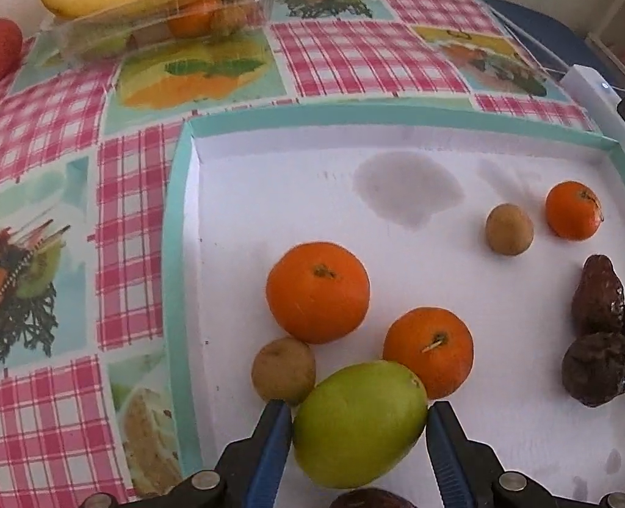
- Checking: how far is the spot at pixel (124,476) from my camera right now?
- Roughly 12.4 centimetres.
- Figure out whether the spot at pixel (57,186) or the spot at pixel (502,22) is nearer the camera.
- I'd say the spot at pixel (57,186).
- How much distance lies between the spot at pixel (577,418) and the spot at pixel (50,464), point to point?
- 26.0 centimetres
